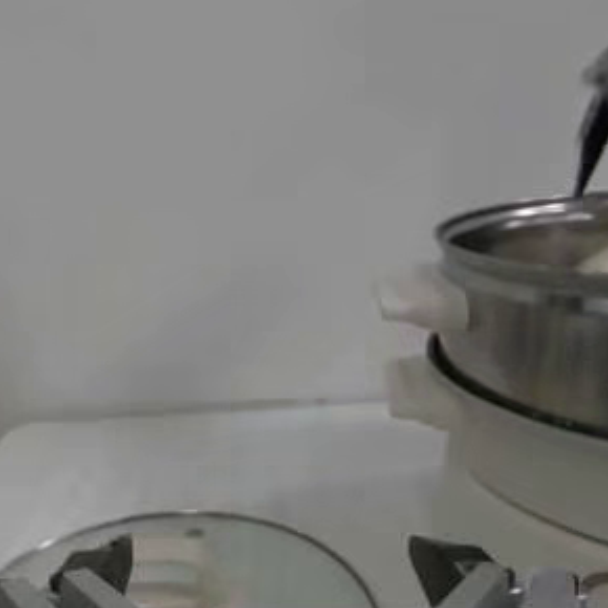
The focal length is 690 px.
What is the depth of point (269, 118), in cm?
65.7
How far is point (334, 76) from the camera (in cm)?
63.9
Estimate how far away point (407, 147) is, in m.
0.658
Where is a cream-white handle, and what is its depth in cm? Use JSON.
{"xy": [420, 300], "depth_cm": 37.2}
